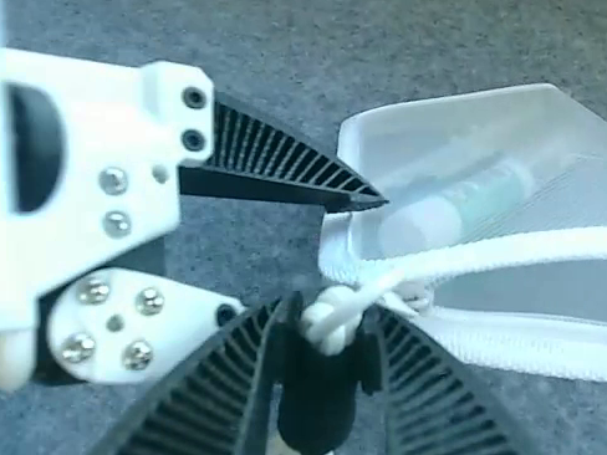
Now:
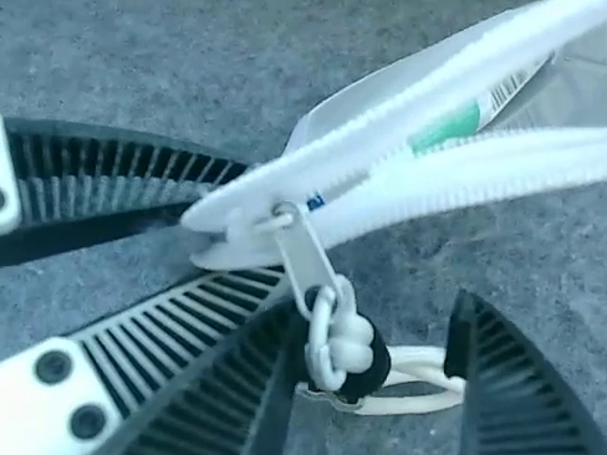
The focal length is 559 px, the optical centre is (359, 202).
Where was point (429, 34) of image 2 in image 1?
[458, 84]
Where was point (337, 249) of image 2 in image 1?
hidden
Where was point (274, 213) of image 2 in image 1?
moved
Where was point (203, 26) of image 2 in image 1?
[258, 51]
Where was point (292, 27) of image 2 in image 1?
[338, 63]
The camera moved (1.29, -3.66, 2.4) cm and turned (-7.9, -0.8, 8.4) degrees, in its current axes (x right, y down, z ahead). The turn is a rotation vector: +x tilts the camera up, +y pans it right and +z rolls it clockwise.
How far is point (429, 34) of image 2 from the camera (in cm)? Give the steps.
Same point in image 1: (458, 84)
Lens distortion: small
With the camera's turn undone = (458, 84) rotated by (7.9, 0.8, -8.4) degrees = (445, -14)
Parallax in y = -14 - 34 = -48 px
Pixels from centre = -14 - 202 = -216 px
Depth = (focal length · move down - pixels from centre · move ahead) / parallax = (559 · (-3.66) - (-216) · 2.4) / (-48) = (-2045.94 - (-518.4)) / (-48) = -1527.54 / (-48) = 31.8 cm
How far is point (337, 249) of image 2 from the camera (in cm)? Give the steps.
Same point in image 1: hidden, so can't triangulate
Depth ≈ 25.5 cm
